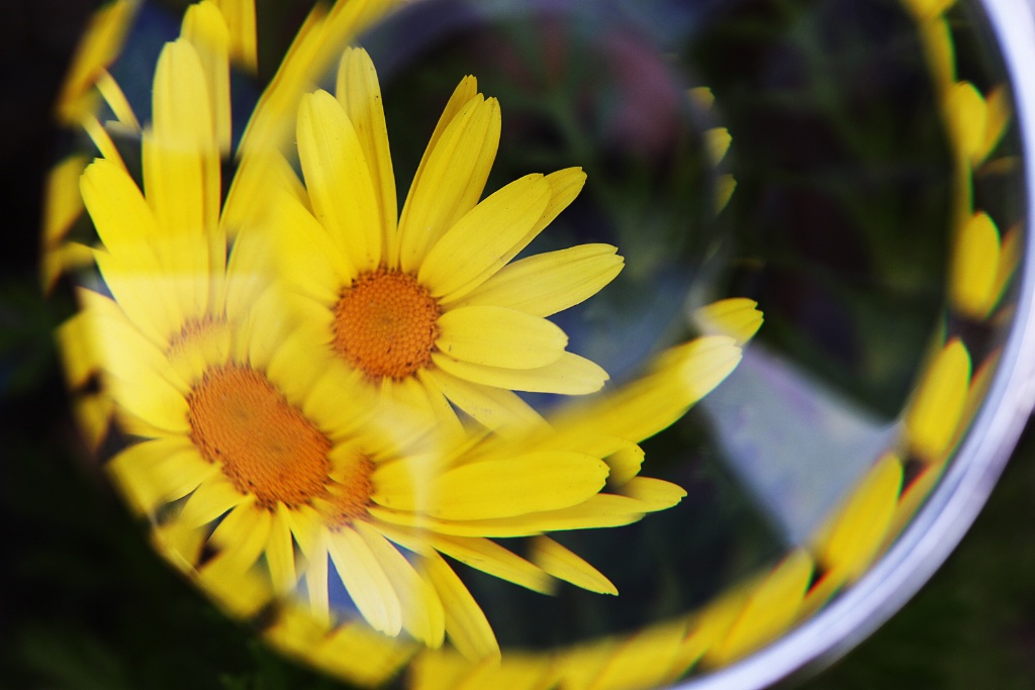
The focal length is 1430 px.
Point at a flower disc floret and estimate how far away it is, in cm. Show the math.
Pixel: (386, 324)
Opposite edges: (365, 272), (406, 376)
Span in pixels = sqrt((406 - 365)^2 + (376 - 272)^2) = 112 px
Real span ≈ 1.4 cm
Distance = focal length * real span / span in pixels = 1430 * 1.4 / 112 = 17.9 cm
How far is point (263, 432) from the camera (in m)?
0.177
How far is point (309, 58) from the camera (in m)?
0.183
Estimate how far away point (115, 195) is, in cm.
18.3
